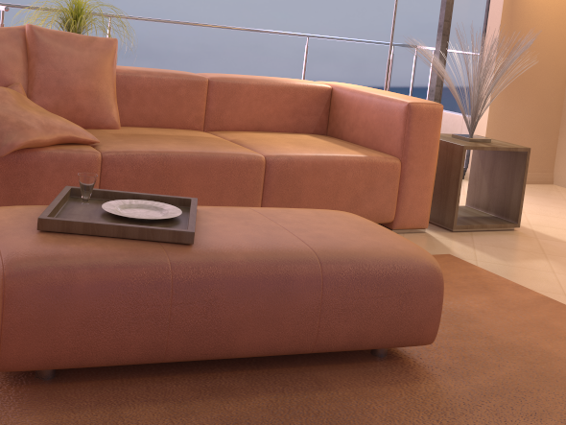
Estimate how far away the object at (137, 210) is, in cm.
255.2
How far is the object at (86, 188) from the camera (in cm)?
261.4
